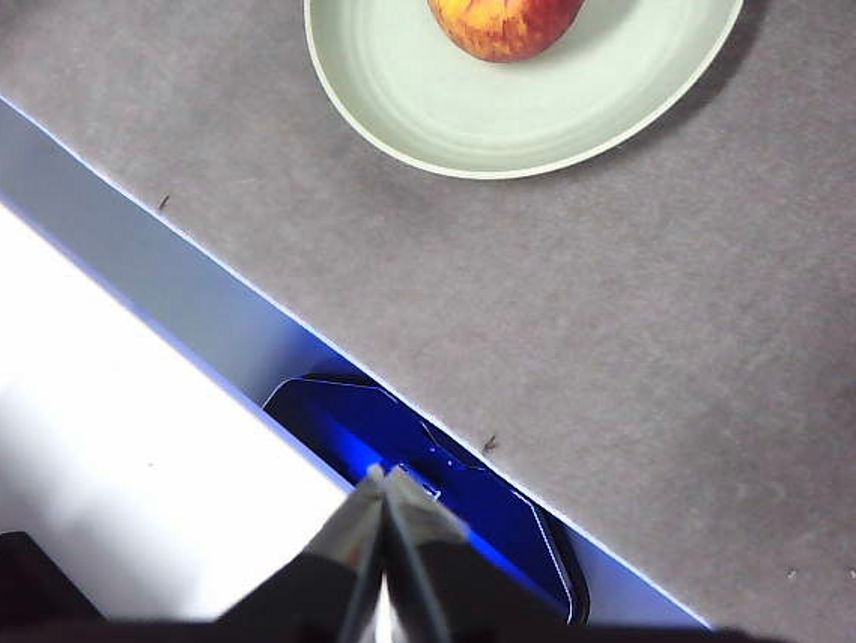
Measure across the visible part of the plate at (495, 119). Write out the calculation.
Real size: about 16.1 cm
Edge pixels: (325, 90), (688, 90)
Size in pixels = 688 - 325 = 363 px
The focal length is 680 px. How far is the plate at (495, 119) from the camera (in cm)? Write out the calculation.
Depth = focal length * real size / size in pixels = 680 * 16.1 / 363 = 30.2 cm
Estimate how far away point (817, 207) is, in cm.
28.0
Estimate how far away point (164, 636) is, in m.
0.056
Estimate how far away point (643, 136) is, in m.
0.305
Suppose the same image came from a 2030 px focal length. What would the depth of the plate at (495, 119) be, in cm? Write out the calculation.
Depth = focal length * real size / size in pixels = 2030 * 16.1 / 363 = 90.0 cm
